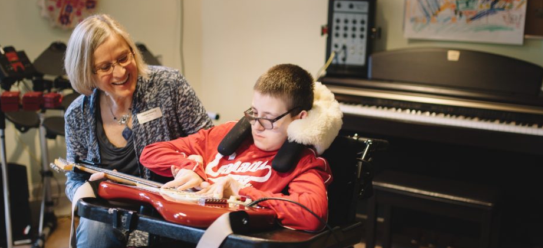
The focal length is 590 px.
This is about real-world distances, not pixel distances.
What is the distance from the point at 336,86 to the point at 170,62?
1.46 metres

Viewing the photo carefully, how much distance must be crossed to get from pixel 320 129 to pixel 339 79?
1728 mm

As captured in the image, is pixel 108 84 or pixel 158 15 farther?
pixel 158 15

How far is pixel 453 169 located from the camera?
311cm

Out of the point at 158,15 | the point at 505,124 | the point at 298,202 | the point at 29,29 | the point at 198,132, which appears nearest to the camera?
the point at 298,202

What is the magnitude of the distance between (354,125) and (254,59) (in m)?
1.21

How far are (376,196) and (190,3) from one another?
2.15 meters

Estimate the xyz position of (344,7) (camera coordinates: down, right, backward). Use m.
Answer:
(-0.67, 0.42, -3.39)

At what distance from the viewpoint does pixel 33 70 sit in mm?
2949

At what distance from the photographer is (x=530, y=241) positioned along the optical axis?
3.03 metres

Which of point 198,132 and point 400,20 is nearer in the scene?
point 198,132

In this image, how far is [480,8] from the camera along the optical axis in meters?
3.21

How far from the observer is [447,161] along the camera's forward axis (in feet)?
10.2

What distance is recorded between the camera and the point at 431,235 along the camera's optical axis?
3.14 m

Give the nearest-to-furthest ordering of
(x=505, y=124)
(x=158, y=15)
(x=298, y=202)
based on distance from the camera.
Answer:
(x=298, y=202) < (x=505, y=124) < (x=158, y=15)

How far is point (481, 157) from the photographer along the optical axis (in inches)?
120

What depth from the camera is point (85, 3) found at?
357 cm

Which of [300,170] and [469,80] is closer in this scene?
[300,170]

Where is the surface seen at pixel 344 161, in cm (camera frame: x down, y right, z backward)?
(11, 21, -172)

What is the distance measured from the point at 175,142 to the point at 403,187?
133 centimetres

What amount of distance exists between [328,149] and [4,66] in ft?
6.13

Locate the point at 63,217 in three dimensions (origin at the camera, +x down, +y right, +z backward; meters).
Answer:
(0.57, -1.27, -3.61)

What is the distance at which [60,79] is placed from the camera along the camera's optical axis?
3.03 m
